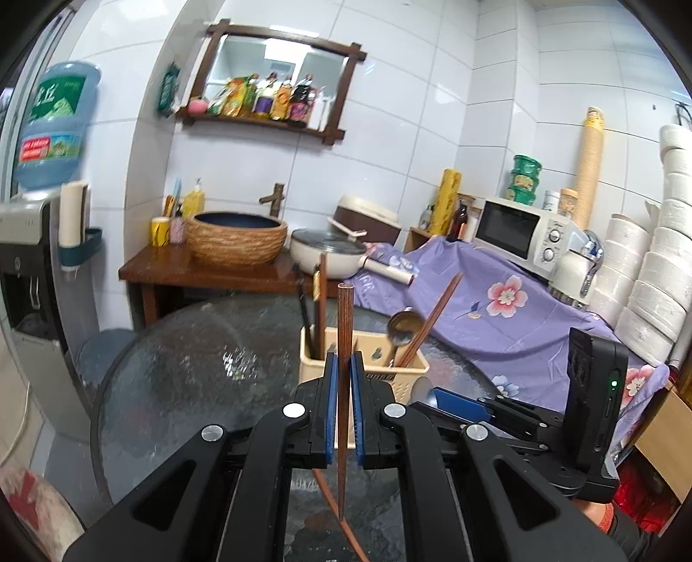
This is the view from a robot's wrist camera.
> 200 centimeters — is the spot at pixel 265,235 closer than that to the camera? (Y/N)
Y.
> How far into the scene is the spot at pixel 498,418, counting from the camera?
17.5 centimeters.
> For the spot at pixel 491,167 and the spot at pixel 277,428, which is farther from the camera?
the spot at pixel 491,167
> Estimate depth: the spot at pixel 182,434.
Close to 27.0 centimeters.
> Depth reading at the spot at pixel 431,165?
I'd estimate 132.2 centimeters.
> The spot at pixel 388,164 — depth?
That's 124.9 centimeters.
> How far is the spot at pixel 498,418 away from the spot at pixel 431,165?
My estimate is 145.1 centimeters.
